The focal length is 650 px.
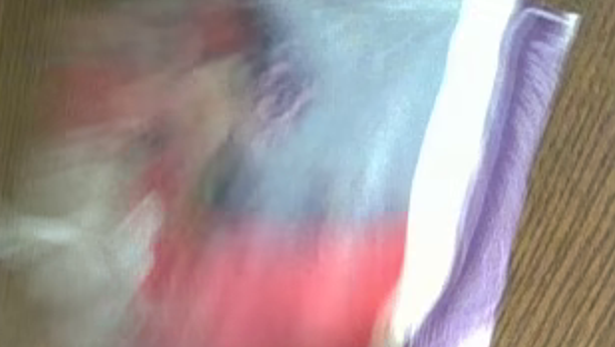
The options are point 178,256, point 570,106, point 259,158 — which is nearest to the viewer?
point 570,106

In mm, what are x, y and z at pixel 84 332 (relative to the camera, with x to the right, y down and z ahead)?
(-95, 67, 263)

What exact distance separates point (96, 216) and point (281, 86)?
9.6 cm

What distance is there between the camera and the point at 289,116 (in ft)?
0.69

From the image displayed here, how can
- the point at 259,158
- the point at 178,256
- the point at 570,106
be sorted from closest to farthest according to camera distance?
the point at 570,106 → the point at 259,158 → the point at 178,256

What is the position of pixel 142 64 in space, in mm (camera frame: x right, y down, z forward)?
(-60, -39, 230)

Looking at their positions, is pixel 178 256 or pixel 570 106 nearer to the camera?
pixel 570 106

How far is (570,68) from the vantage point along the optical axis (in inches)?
7.47

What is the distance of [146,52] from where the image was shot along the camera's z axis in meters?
0.23

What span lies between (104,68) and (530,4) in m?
0.15

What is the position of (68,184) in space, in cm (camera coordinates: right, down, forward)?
(-9.7, 0.4, 25.2)

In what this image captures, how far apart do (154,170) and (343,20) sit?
87mm

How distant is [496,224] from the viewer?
0.20 meters

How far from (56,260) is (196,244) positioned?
7.3 centimetres

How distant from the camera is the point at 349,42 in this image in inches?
7.96

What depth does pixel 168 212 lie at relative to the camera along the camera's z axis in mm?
236

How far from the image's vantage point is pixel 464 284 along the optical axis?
206 millimetres

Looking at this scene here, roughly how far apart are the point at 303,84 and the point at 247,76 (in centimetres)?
2.1

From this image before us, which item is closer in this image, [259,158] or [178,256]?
[259,158]

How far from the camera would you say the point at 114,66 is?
235 millimetres

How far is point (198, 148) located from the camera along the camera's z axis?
0.23 metres
